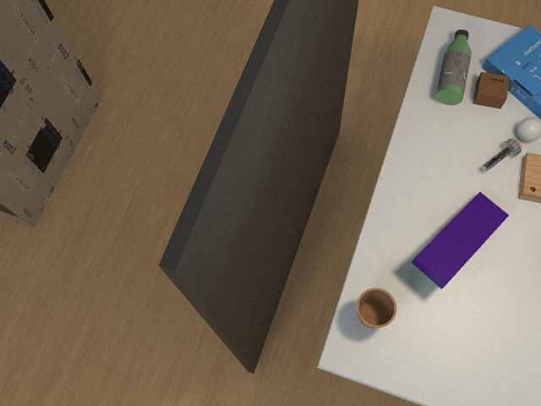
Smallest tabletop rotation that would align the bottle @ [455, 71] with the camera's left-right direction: 74 deg
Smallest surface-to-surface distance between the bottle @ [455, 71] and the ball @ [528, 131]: 127 mm
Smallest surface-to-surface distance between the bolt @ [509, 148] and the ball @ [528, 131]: 23 mm
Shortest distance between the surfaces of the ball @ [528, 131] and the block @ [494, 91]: 54 mm
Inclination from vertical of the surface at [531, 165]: 89 deg
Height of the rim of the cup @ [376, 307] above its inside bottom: 61 mm
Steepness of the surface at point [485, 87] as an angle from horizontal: 0 deg
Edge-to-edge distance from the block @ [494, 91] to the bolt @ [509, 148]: 84 mm
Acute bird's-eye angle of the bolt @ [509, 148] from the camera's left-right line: 37 deg
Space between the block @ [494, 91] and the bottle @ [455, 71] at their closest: 26 mm
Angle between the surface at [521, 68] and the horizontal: 0 deg
